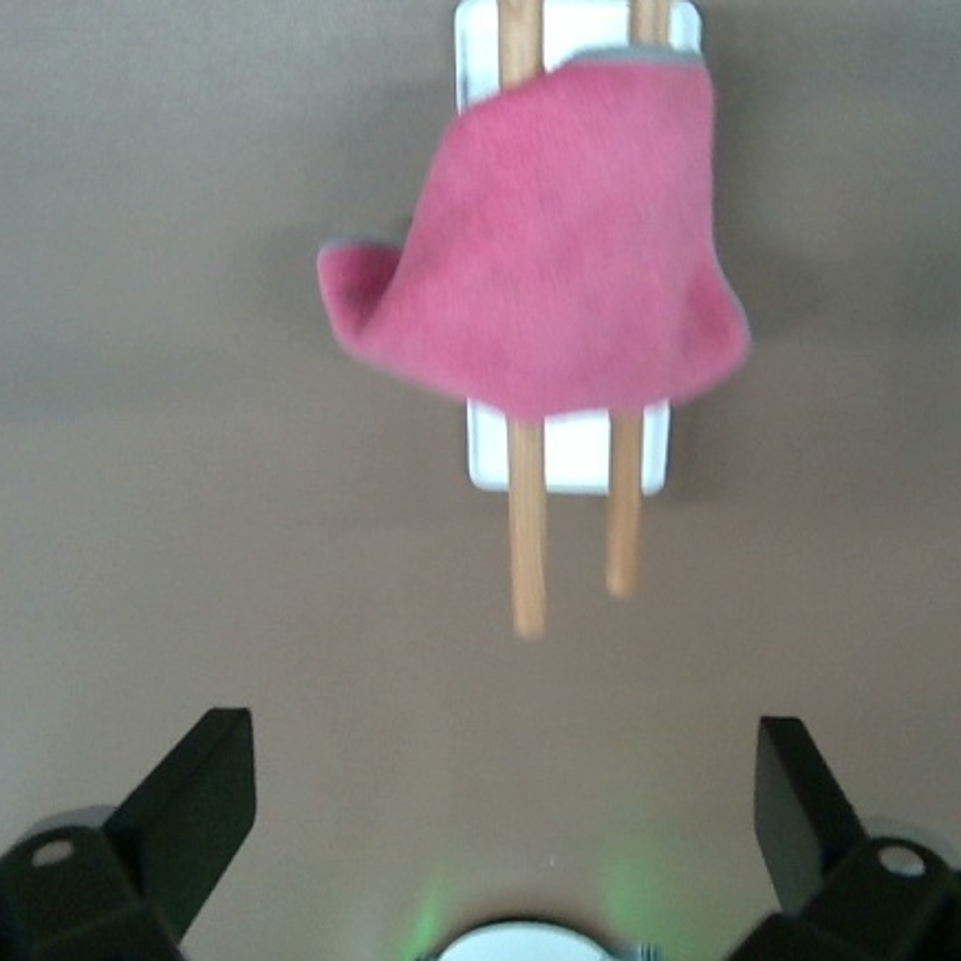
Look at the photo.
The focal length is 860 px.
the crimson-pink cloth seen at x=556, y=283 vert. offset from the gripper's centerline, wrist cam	Up 4.1 in.
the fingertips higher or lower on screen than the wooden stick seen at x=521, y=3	Lower.
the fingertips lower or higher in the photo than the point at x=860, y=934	Higher.
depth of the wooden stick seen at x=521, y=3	10.3 in.
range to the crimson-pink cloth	11.3 in.
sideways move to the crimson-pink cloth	Right 0.3 in.
